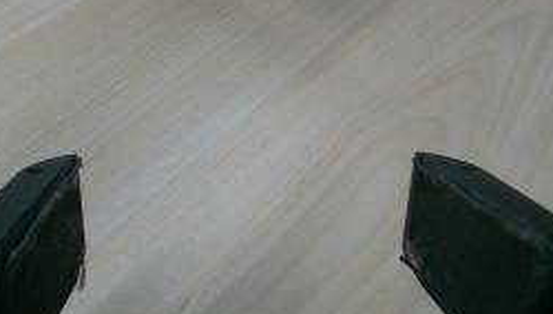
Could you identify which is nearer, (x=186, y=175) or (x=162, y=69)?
(x=186, y=175)

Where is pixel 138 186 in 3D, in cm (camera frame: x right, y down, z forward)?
(-4.1, 0.9, 13.9)

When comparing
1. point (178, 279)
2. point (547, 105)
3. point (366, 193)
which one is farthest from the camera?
point (547, 105)

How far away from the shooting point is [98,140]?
0.144 metres

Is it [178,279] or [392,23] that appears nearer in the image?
[178,279]

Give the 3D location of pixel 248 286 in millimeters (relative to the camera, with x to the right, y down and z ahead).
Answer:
(-8, 35, 130)

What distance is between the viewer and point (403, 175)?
159 millimetres

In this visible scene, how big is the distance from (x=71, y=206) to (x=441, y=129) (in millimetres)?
129

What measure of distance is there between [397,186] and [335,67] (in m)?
0.051

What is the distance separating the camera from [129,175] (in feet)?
0.460

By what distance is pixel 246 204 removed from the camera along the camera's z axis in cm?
14.3

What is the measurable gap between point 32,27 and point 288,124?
10.0 centimetres

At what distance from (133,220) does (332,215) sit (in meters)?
0.058

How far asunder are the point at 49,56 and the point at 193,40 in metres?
0.052

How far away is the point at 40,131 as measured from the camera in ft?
0.467

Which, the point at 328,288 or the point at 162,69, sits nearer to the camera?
the point at 328,288

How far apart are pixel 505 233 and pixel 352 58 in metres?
0.119

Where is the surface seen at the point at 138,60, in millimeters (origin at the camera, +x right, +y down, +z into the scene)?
(-49, -34, 165)

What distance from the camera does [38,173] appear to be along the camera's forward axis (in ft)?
0.269

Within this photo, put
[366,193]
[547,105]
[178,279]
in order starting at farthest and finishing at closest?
[547,105] → [366,193] → [178,279]

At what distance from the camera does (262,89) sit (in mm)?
168

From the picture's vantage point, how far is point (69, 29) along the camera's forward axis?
0.167m

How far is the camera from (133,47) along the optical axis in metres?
0.168
